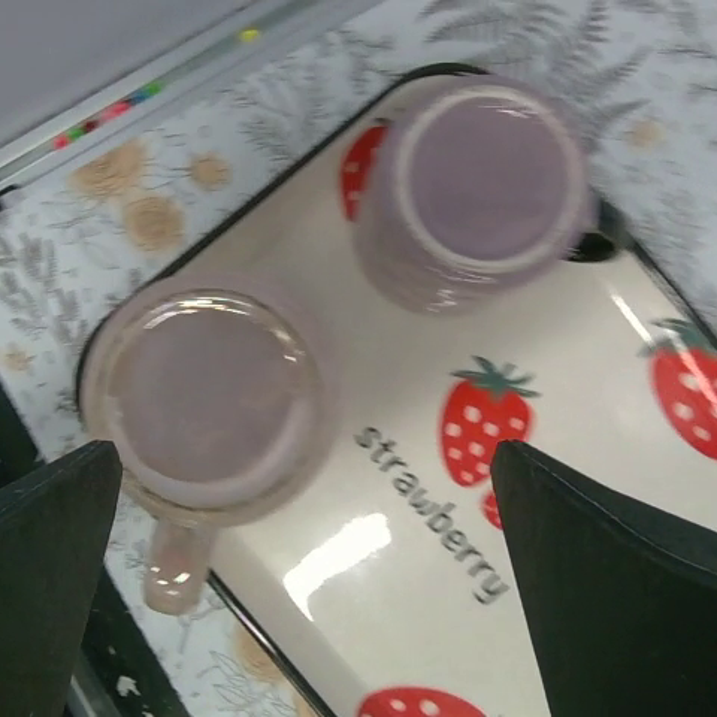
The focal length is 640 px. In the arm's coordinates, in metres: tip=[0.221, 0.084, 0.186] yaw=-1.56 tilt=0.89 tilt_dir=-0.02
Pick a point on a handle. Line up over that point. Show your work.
Handle: pixel (178, 563)
Going straight down, the gripper lands at: (306, 426)
Gap right in the image ≈ -0.046 m
Gap up in the image ≈ -0.052 m
Image right, in the arm's axes = (cos(yaw), sin(yaw)) = (cos(-1.56), sin(-1.56)) = (0.011, -1.000)
Image up, in the arm's axes = (-sin(yaw), cos(yaw)) = (1.000, 0.011)
Move = gap right · image right + gap up · image up = -0.046 · (0.011, -1.000) + (-0.052) · (1.000, 0.011) = (-0.053, 0.045) m
New position = tip + move = (0.221, 0.084) + (-0.053, 0.045) = (0.168, 0.129) m
Distance to move = √((-0.053)² + 0.045²) = 0.070 m
Lined up to begin with (within 0.02 m)? 0.070 ≥ 0.02, so no
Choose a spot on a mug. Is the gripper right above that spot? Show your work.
Mug: pixel (477, 202)
Going straight down, the gripper lands at: (306, 426)
Gap right in the image ≈ 0.063 m
Gap up in the image ≈ 0.080 m
Image right, in the arm's axes = (cos(yaw), sin(yaw)) = (cos(-1.56), sin(-1.56)) = (0.011, -1.000)
Image up, in the arm's axes = (-sin(yaw), cos(yaw)) = (1.000, 0.011)
Move = gap right · image right + gap up · image up = 0.063 · (0.011, -1.000) + 0.080 · (1.000, 0.011) = (0.081, -0.062) m
New position = tip + move = (0.221, 0.084) + (0.081, -0.062) = (0.302, 0.022) m
Distance to move = √(0.081² + (-0.062)²) = 0.102 m
Lined up (within 0.02 m)? 0.102 ≥ 0.02, so no
